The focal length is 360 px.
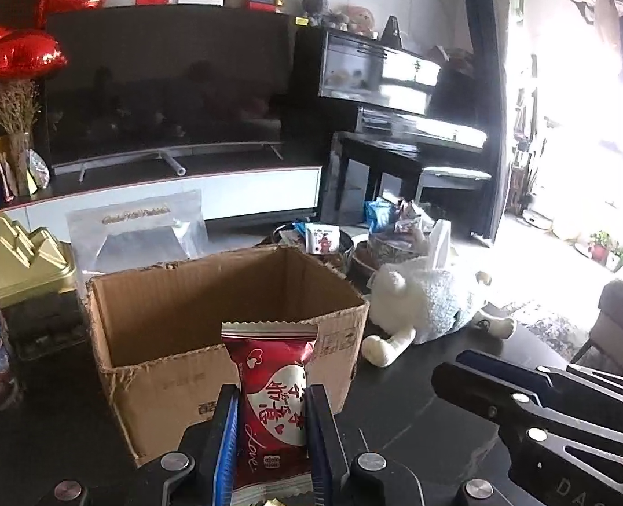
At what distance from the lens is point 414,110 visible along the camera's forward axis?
6.728 feet

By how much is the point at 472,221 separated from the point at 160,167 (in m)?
1.934

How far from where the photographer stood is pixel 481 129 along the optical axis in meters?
2.093

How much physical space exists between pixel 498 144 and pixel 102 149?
7.285ft

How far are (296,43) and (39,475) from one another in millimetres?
1947

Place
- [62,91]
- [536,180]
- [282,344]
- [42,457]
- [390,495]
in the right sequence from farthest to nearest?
[536,180]
[62,91]
[42,457]
[282,344]
[390,495]

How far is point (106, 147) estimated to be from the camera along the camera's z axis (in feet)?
4.412

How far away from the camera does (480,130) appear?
6.684ft

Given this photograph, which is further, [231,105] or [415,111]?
[415,111]

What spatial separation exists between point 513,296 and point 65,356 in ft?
6.179

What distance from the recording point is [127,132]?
137.8 centimetres

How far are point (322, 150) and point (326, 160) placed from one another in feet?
0.185

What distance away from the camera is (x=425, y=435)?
360 millimetres

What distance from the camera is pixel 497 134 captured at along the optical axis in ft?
6.563

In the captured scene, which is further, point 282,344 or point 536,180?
point 536,180

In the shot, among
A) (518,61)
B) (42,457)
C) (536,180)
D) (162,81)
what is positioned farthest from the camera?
(536,180)

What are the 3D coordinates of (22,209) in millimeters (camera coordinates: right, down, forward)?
(-1054, -208, 999)

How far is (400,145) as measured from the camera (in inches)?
70.18

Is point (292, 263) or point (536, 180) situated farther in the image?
point (536, 180)

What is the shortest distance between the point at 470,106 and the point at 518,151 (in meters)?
1.176

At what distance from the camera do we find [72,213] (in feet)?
1.312

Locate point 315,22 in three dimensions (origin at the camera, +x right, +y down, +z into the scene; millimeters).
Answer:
(58, -1217, 1585)

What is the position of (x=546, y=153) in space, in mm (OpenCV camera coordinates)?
(2445, -1116, 3008)
